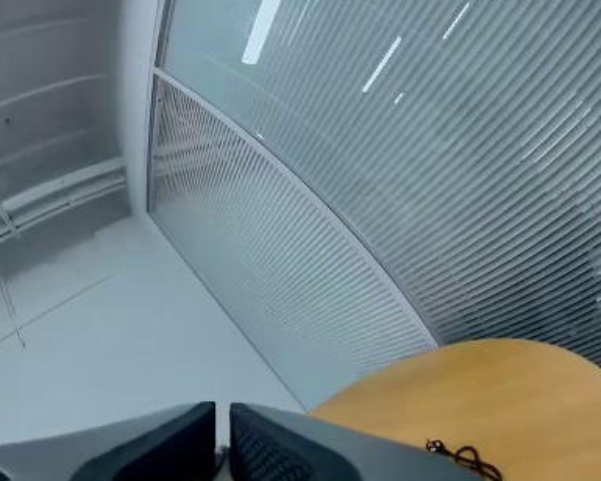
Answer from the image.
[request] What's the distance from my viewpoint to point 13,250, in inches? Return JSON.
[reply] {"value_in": 37.0}
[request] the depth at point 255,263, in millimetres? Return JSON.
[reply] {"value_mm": 1090}
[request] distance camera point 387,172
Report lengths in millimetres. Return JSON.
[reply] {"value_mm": 661}
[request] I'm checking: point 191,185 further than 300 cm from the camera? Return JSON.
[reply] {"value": false}
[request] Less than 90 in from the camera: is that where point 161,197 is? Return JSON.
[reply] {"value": true}
